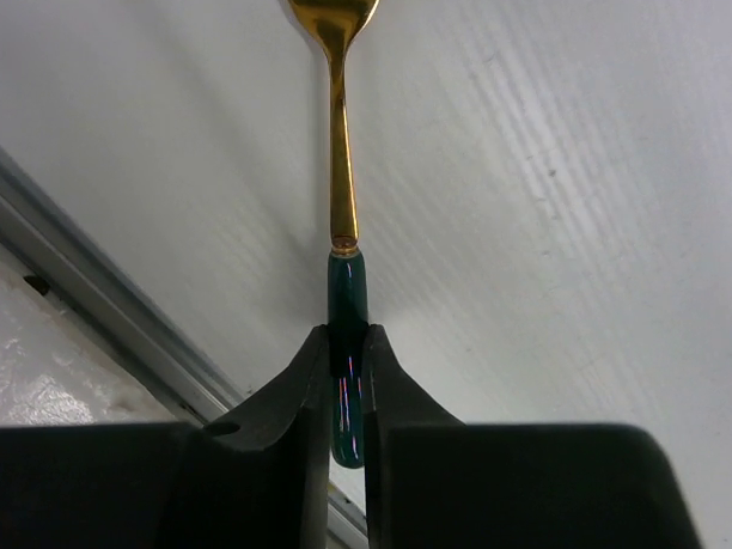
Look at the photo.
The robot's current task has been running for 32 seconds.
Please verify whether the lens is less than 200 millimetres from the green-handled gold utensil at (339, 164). yes
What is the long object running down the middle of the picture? It is a piece of cutlery.
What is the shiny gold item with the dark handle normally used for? Eating food
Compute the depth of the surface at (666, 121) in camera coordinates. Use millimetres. 135 millimetres
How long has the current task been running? It has been running for 32 seconds.
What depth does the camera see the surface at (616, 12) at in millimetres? 123 millimetres
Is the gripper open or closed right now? The gripper is closed.
